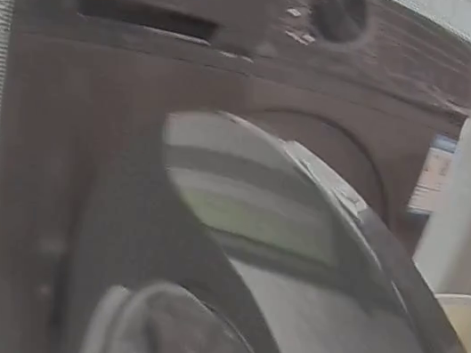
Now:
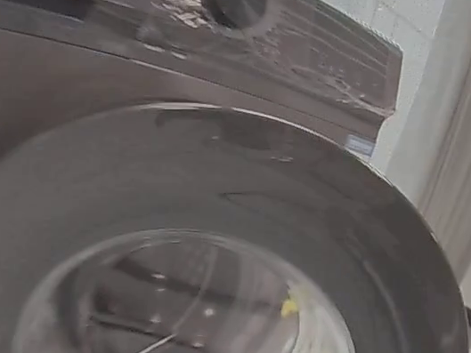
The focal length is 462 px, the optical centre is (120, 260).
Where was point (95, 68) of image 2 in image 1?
[216, 85]
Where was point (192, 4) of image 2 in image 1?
[302, 22]
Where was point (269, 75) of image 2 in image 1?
[368, 84]
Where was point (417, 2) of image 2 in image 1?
out of view
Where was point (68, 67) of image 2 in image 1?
[192, 84]
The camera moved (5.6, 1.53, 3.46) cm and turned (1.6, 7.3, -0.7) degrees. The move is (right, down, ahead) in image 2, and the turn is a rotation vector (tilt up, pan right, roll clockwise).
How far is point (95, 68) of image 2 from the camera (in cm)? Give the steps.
Match in image 1: (216, 85)
Lens distortion: too large to triangulate
Depth ≈ 36.0 cm
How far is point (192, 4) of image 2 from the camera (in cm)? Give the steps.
Match in image 1: (302, 22)
Lens distortion: too large to triangulate
Depth ≈ 35.7 cm
